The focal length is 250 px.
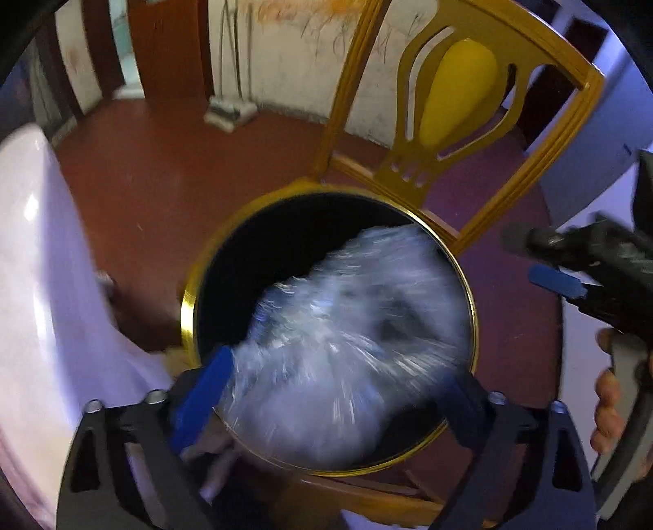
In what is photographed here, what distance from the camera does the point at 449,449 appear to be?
2.500 feet

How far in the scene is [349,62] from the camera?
332 millimetres

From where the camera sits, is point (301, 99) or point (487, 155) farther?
point (487, 155)

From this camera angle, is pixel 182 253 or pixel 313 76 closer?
pixel 182 253

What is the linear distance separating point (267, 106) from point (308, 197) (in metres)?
1.432

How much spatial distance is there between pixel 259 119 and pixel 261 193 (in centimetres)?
59.4

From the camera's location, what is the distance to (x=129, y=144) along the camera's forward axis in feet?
3.424

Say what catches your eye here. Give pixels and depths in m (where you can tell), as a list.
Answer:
- yellow wooden chair (456,93): 0.297 m
- crumpled clear plastic bag (343,351)

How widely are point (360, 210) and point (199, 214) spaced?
927 mm

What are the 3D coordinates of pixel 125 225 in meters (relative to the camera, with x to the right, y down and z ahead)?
(-0.927, -0.234, 0.871)

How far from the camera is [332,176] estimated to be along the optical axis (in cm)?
60.1

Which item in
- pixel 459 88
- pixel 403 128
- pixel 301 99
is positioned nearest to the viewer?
pixel 459 88

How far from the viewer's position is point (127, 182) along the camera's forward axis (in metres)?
0.950

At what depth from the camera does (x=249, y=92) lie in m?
1.169

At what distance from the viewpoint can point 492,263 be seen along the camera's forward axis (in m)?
1.082

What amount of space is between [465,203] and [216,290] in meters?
1.394

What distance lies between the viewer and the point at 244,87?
3.738ft

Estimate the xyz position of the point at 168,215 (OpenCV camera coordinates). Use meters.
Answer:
(-0.689, -0.265, 0.927)
